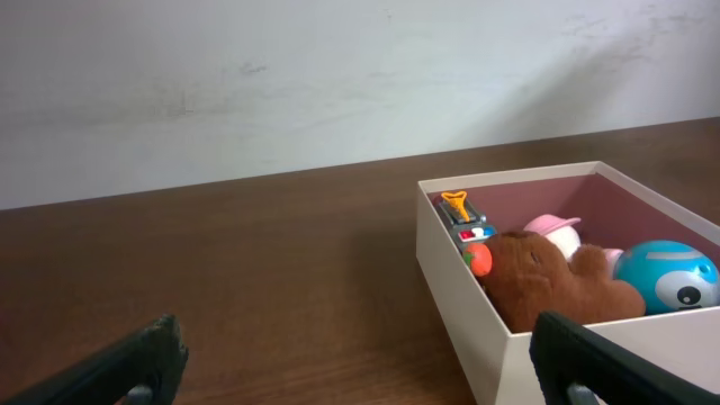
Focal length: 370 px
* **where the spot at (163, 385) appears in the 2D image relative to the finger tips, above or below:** below
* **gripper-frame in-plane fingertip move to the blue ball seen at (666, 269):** right: 8.3 inches; down: 3.1 inches
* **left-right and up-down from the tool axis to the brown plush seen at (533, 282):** right: 4.7 inches; down: 3.4 inches
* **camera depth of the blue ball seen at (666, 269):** 9.8 inches
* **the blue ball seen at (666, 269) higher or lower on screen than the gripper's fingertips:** higher
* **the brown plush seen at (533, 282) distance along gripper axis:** 5.1 inches
